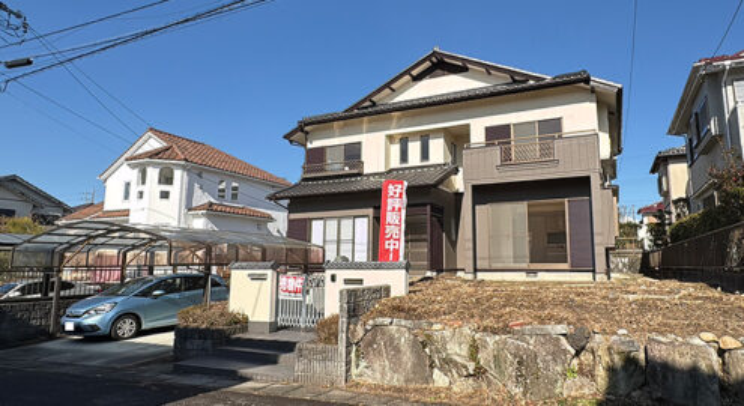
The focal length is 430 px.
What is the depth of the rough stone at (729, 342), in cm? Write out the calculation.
Edge pixels: (718, 342), (743, 342)
Real span ≈ 30.0 cm
Span in the image = 743 - 718 = 25 px
Depth = focal length · real span / span in the image = 430 · 30.0 / 25 = 516.0 cm
